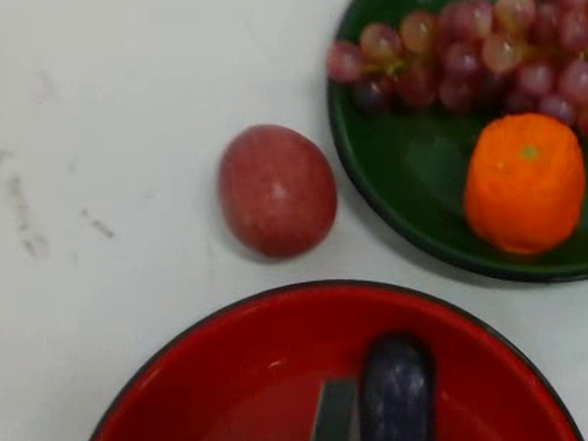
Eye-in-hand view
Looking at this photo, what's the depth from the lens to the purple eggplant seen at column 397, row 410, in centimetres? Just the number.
39.2
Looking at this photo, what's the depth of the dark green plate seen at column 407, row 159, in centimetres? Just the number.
47.0
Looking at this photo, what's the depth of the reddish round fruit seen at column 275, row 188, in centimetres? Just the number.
41.7
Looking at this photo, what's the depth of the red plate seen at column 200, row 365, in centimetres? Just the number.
42.6
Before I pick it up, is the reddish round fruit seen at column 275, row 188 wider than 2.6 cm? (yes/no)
Yes.
